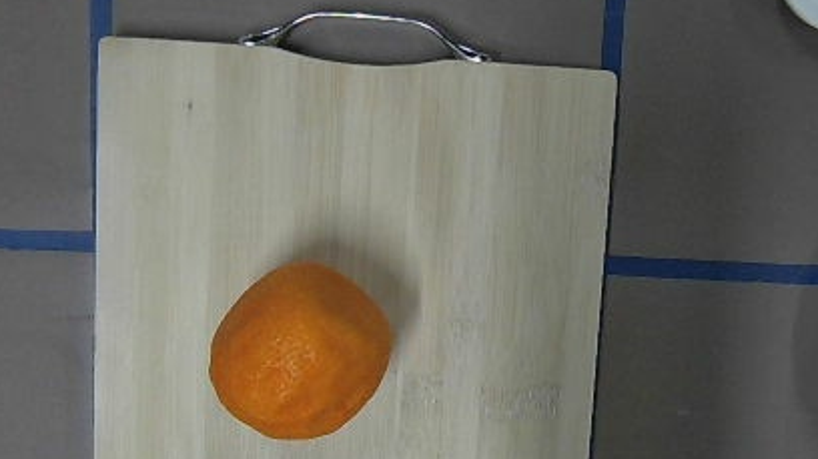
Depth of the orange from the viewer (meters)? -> 0.386 m.
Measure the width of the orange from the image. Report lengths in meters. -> 0.071 m.
